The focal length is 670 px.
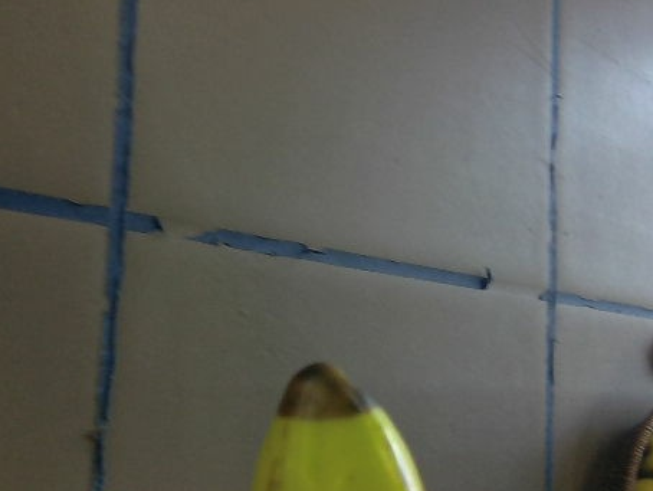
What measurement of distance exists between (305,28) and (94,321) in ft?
0.752

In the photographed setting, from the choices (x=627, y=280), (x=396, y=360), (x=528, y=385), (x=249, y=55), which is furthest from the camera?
(x=627, y=280)

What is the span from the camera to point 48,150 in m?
0.323

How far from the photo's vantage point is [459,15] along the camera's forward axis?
532 millimetres

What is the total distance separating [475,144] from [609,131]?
20.8cm

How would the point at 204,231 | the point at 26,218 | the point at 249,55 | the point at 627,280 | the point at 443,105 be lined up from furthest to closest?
the point at 627,280, the point at 443,105, the point at 249,55, the point at 204,231, the point at 26,218

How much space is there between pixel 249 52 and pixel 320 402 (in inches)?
10.96

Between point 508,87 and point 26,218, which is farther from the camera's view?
point 508,87

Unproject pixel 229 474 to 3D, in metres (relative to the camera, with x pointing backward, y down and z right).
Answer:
(-0.378, 0.131, -0.055)

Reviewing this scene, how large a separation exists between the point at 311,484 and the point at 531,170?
0.476 m

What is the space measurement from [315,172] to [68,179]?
160mm

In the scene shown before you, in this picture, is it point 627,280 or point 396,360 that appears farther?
point 627,280

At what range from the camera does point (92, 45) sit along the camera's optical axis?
0.341m

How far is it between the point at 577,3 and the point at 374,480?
0.603 metres

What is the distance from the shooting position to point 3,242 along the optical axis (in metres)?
0.307

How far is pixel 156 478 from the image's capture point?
34.9 centimetres

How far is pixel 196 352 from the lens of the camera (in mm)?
369

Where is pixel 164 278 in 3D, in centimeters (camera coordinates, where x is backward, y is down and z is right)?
(-36.0, 1.8, -8.8)

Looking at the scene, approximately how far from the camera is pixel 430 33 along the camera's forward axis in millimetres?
510

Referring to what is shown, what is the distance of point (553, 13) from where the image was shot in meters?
0.617

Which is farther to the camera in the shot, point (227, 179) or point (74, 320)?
point (227, 179)

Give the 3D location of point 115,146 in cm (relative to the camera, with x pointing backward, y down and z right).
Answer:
(-34.6, -5.2, -11.0)

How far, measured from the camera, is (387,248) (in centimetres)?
46.9
